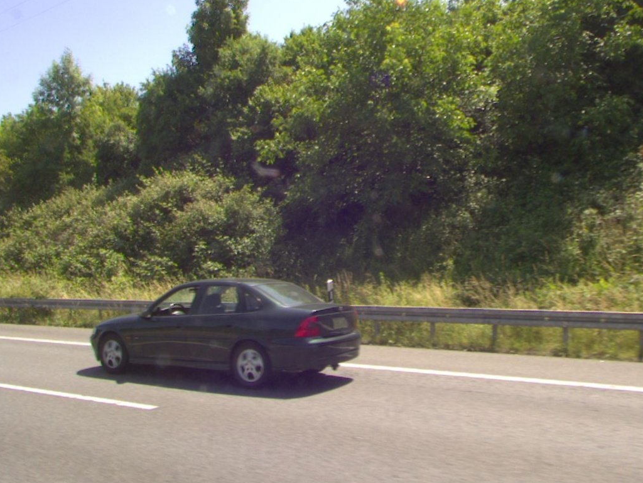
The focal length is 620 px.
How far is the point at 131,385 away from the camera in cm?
836

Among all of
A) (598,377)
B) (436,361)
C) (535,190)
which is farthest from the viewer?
(535,190)

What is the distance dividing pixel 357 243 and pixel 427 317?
7.26m

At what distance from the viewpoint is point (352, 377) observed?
29.1ft

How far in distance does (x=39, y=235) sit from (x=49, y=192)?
20.4ft

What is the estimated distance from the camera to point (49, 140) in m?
35.3

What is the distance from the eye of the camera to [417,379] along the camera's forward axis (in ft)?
29.0

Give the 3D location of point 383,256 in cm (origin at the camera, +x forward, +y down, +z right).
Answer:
(1891, 47, 193)

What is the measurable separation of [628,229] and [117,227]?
18.1 metres

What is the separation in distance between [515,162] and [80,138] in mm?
25027

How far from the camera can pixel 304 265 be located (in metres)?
20.1

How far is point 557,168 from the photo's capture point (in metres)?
19.0

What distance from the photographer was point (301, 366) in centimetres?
767

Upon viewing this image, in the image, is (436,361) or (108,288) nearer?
(436,361)

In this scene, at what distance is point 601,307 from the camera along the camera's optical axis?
1151 cm

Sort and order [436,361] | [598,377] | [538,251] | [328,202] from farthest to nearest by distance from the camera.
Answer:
[328,202], [538,251], [436,361], [598,377]

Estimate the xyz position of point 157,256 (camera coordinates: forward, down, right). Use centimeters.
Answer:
(2270, 53, -600)

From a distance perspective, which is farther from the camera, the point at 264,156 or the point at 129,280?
the point at 264,156

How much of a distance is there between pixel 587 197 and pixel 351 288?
23.5ft

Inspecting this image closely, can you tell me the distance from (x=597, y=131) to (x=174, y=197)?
49.7 ft

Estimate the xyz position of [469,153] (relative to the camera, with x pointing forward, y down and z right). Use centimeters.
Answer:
(1869, -253, 446)

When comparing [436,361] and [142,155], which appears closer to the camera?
[436,361]

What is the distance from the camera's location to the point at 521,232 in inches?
629
